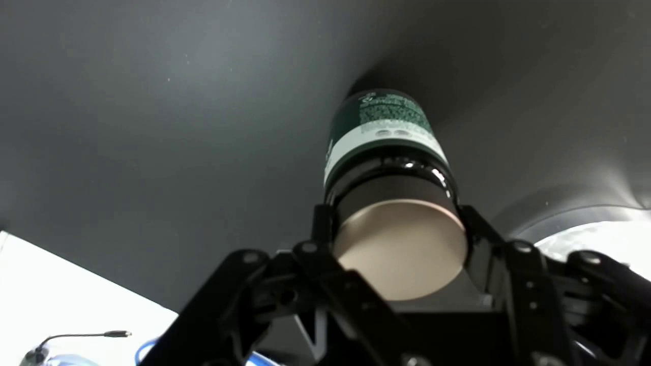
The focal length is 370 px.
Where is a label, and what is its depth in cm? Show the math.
Position in the image: (380, 118)
Edges: (330, 141), (429, 124)
Apparent size = sqrt((429 - 330)^2 + (141 - 124)^2) = 100 px
Physical size ≈ 5.8 cm
Distance from the camera = focal length * physical size / apparent size = 370 * 5.8 / 100 = 21.5 cm
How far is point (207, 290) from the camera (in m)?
0.101
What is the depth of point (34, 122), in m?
0.285
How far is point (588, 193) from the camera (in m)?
0.294
